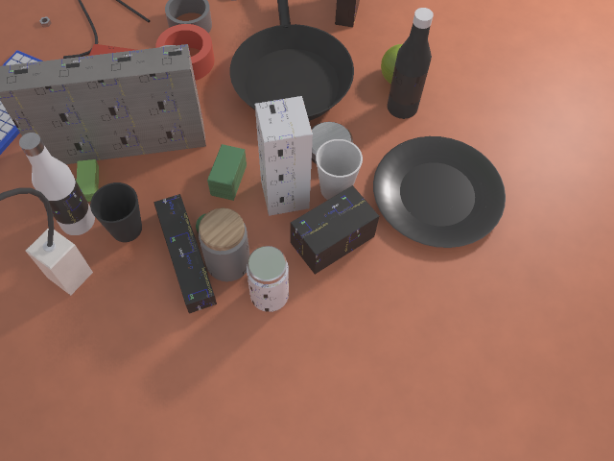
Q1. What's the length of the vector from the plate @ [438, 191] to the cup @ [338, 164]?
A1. 18.8cm

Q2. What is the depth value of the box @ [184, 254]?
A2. 103.3cm

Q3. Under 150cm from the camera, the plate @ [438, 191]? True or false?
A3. true

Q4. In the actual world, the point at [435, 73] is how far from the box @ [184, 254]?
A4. 63.0cm

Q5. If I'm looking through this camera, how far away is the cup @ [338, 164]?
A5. 112.6cm

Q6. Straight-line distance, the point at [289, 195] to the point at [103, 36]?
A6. 58.0cm

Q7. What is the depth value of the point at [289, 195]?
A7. 107.0cm

